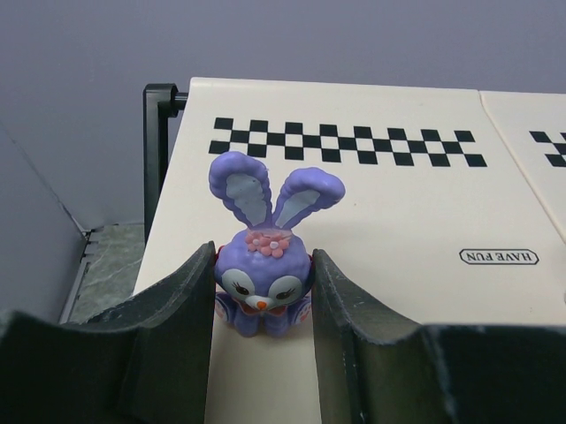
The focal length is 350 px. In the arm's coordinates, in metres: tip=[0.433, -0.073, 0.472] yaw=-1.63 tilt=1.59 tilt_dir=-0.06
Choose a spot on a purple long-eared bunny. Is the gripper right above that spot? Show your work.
Purple long-eared bunny: pixel (262, 268)
Spot straight below the gripper: (268, 255)
Offset right in the picture ≈ -0.002 m
Offset up in the picture ≈ -0.020 m
Picture right, in the arm's axes = (cos(yaw), sin(yaw)) = (cos(-1.63), sin(-1.63)) = (-0.059, -0.998)
Picture up, in the arm's axes = (-sin(yaw), cos(yaw)) = (0.998, -0.059)
Move = offset right * picture right + offset up * picture up = -0.002 * (-0.059, -0.998) + (-0.020) * (0.998, -0.059) = (-0.020, 0.003) m
Goal = tip + move = (0.433, -0.073) + (-0.020, 0.003) = (0.413, -0.070) m
Distance to move = sqrt((-0.020)^2 + 0.003^2) = 0.02022 m
Lined up (within 0.02 m)? 0.02022 >= 0.02, so no
